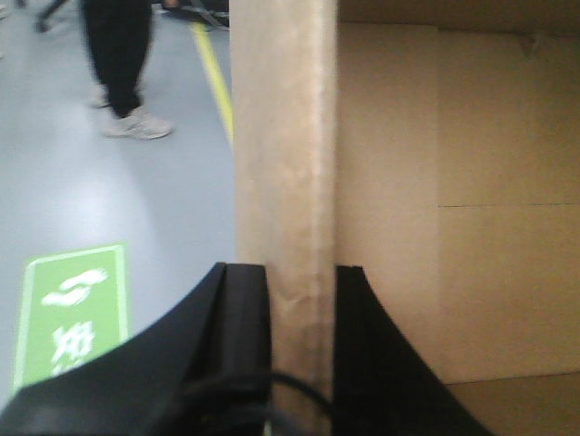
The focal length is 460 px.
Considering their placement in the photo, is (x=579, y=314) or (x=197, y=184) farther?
(x=197, y=184)

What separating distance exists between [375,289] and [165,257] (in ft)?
2.931

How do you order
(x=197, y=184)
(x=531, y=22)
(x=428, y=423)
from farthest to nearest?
(x=197, y=184)
(x=531, y=22)
(x=428, y=423)

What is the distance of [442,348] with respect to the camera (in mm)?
342

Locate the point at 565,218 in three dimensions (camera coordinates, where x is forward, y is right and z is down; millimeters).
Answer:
(365, 215, 0)

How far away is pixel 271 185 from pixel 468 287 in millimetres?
278

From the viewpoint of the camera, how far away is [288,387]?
0.277ft

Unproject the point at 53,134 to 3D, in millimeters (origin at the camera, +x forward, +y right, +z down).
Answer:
(1504, -791, -281)

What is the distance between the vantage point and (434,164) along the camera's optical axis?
33.5 centimetres

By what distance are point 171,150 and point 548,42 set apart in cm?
139.2

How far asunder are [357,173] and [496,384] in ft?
0.610

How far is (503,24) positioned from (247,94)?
240mm

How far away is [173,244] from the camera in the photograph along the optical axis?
1.316 m

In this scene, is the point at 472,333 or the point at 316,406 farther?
the point at 472,333

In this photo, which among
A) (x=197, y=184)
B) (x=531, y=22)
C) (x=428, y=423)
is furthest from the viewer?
(x=197, y=184)

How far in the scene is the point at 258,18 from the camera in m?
0.134

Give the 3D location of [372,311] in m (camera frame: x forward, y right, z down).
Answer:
(0.097, 0.017, 0.019)

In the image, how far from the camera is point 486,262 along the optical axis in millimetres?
350

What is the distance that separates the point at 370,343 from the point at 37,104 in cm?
200.8

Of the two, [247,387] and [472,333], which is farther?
[472,333]

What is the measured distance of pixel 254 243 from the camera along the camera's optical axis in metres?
0.149

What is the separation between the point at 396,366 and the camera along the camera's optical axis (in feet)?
0.266

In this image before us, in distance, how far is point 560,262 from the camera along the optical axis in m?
0.361
